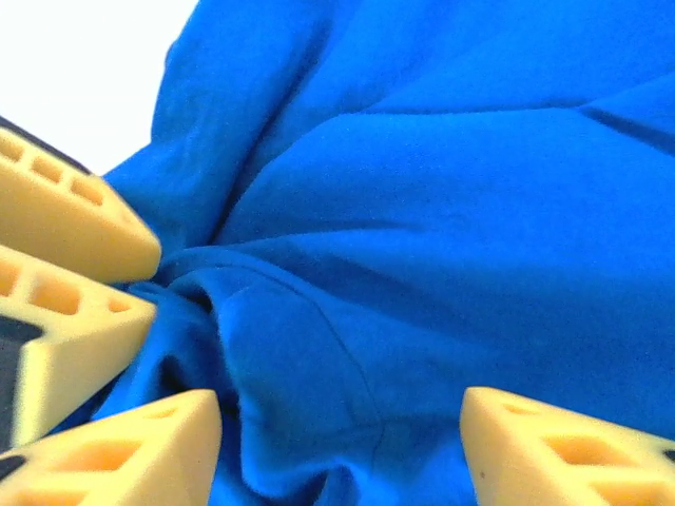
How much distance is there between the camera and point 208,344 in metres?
0.12

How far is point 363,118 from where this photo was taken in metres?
0.13

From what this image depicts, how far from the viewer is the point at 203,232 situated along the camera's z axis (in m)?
0.16

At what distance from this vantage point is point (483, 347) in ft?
0.35

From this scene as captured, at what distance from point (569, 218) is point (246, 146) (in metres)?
0.11

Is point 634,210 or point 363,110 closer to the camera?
point 634,210

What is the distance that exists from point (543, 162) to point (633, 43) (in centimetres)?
3.5

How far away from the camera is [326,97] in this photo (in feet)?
0.47

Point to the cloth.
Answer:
[316,347]

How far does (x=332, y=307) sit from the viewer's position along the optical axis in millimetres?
120

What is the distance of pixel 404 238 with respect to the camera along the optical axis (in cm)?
11.7

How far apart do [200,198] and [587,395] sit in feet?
0.44

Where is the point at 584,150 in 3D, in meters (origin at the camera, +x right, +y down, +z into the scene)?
(0.064, -0.026, 0.104)

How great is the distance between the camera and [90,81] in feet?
0.92

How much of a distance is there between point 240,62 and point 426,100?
0.231ft

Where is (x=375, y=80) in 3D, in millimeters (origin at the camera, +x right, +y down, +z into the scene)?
(14, -57, 135)
